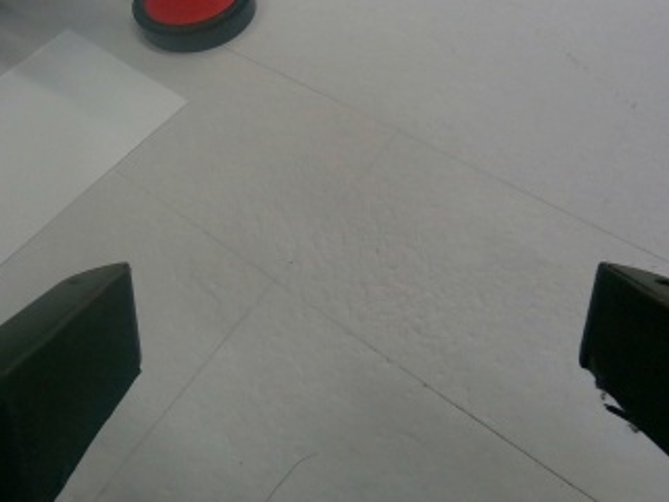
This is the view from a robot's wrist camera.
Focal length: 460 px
Input: Can you tell how much farther the camera is from point (316, 256) than from point (218, 427) (m)? Round it. Digits only.
Output: 0.03
Input: Is the separation between point (84, 116) and the camera under 0.5 metres? Write 1 for yes and 0 for no.
Output: 1
Input: which is nearer, point (99, 149) or point (381, 436)
Output: point (381, 436)
Input: Tell me the distance between the camera and point (84, 268). Report lengths in m. Round it. Digits only.
Output: 0.19
Input: Judging from the image, how far is point (381, 436) from point (168, 55) (m)? Round it. Digits only.
Output: 0.22
